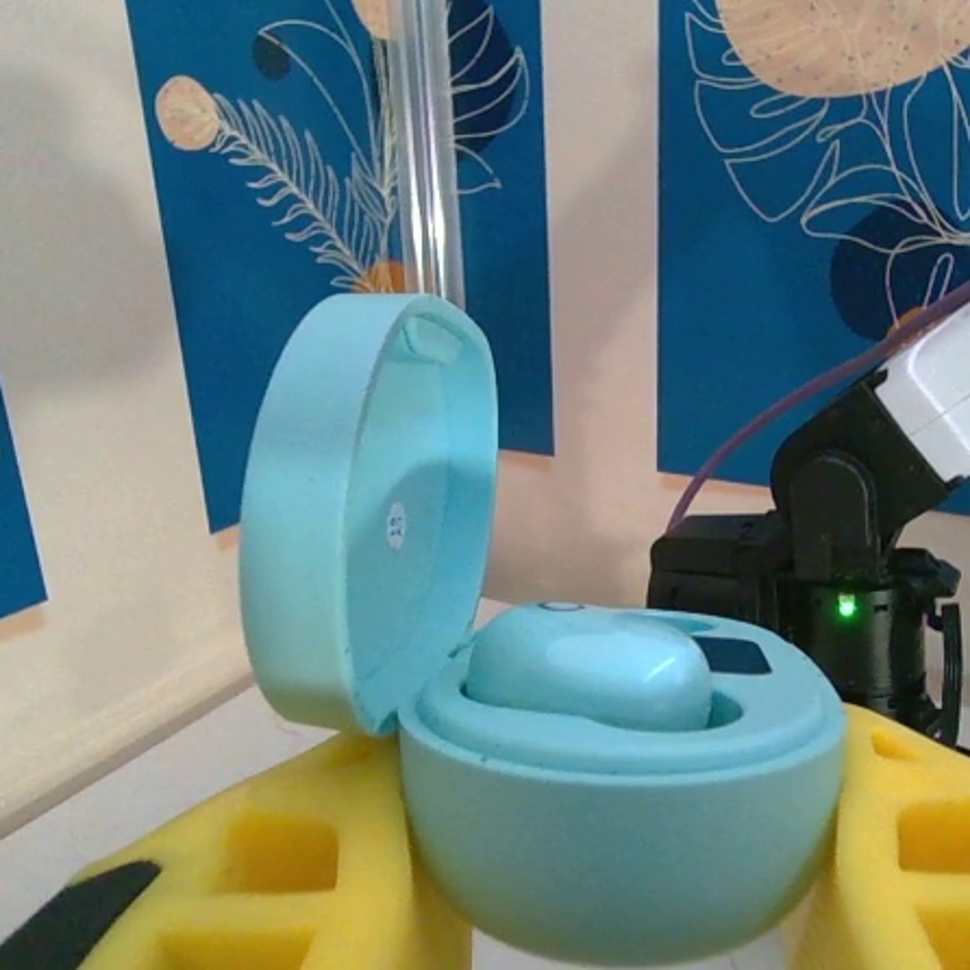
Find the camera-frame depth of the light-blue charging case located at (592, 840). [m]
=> It's about 0.067 metres away.
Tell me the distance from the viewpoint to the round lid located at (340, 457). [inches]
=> About 3.0 inches from the camera.
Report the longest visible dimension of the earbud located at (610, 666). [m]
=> Looks like 0.023 metres.
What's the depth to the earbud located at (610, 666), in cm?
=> The camera is 7.8 centimetres from the earbud located at (610, 666).
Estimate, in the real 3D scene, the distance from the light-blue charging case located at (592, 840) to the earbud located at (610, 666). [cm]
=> ~1.5 centimetres
